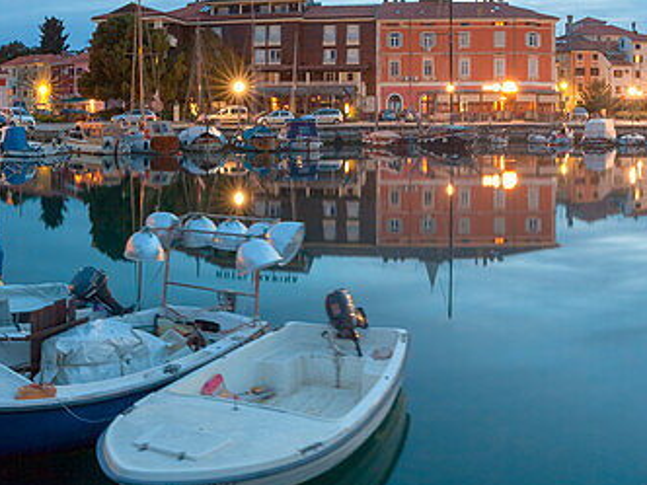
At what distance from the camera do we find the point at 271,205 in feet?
115

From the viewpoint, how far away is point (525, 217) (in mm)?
29100

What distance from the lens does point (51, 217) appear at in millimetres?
33824

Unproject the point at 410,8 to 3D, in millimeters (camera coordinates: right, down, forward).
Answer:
(6225, -17000, 79631)

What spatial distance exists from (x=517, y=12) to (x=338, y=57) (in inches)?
530

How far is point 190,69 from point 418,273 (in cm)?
5273

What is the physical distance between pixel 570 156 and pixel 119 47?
93.2 feet

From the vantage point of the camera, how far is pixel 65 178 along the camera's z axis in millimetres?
48642

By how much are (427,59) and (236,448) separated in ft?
235

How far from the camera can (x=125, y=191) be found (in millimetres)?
41396

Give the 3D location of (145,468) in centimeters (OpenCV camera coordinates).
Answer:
(-108, 144, 775)

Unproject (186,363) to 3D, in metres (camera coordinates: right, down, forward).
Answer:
(-1.13, 1.04, 10.34)

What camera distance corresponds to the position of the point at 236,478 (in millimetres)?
7727

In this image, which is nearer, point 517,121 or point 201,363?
point 201,363

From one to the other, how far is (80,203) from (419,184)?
37.1 ft

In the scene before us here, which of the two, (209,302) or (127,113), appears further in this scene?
(127,113)

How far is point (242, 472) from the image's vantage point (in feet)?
25.4

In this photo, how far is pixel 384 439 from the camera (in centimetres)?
1016

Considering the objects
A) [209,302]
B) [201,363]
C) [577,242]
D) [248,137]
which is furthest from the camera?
[248,137]

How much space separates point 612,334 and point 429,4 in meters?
67.5

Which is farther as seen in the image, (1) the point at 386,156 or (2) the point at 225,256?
(1) the point at 386,156

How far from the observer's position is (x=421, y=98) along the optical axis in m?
78.5

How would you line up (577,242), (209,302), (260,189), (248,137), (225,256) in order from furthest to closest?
1. (248,137)
2. (260,189)
3. (577,242)
4. (209,302)
5. (225,256)
